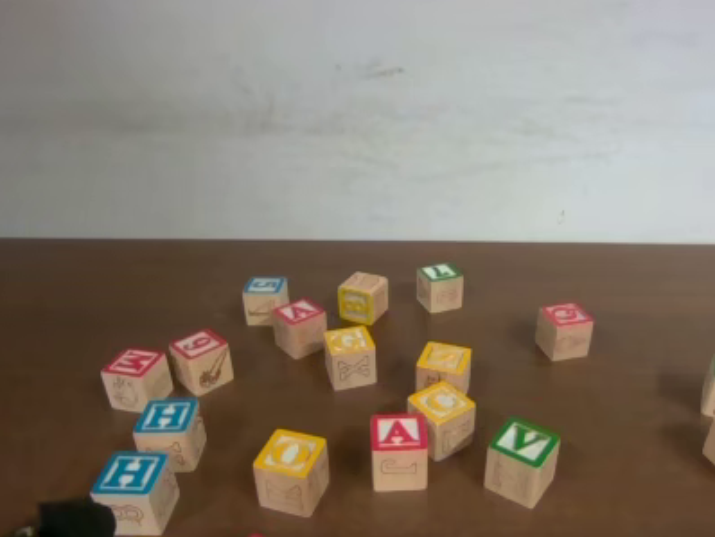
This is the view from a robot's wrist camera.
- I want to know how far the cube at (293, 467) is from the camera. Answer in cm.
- It's roughly 29.7cm from the lens.
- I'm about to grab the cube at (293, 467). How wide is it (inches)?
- About 1.6in across.
